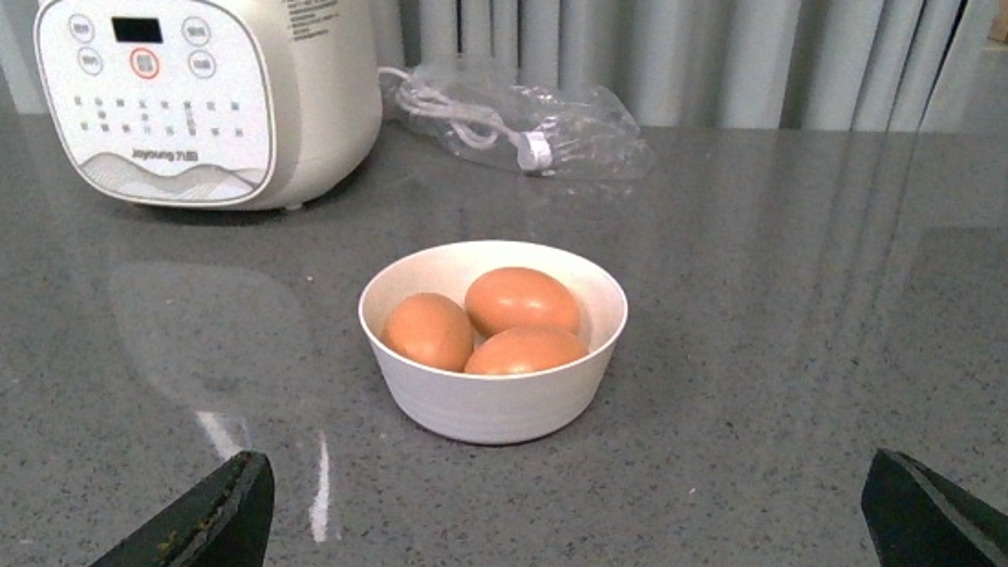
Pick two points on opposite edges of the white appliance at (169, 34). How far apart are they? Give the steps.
True span ≈ 21.3 cm
Edge pixels: (35, 34), (372, 34)
Span in the image = 372 − 35 = 337 px
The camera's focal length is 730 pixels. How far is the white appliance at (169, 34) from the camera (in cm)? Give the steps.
Depth = focal length × true span ÷ span in the image = 730 × 21.3 ÷ 337 = 46.1 cm
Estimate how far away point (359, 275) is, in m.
0.447
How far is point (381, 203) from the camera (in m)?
0.541
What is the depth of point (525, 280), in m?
0.350
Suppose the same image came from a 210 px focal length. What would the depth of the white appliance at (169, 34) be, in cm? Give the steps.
Depth = focal length × true span ÷ span in the image = 210 × 21.3 ÷ 337 = 13.3 cm
